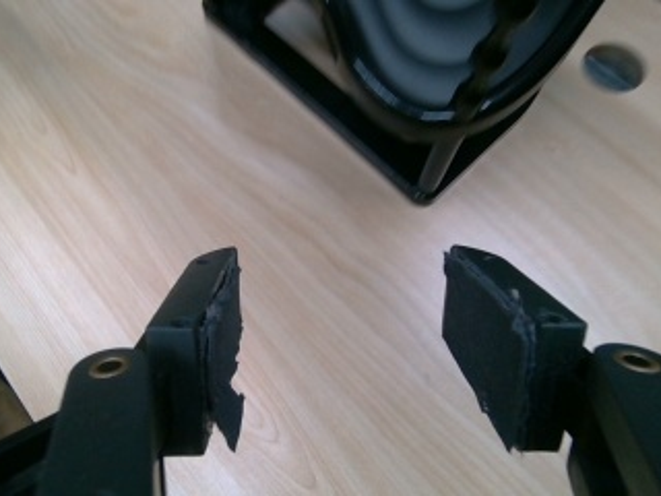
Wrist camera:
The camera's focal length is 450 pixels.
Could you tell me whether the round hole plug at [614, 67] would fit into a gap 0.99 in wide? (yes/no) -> No
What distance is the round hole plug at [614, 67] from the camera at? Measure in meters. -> About 0.368 m
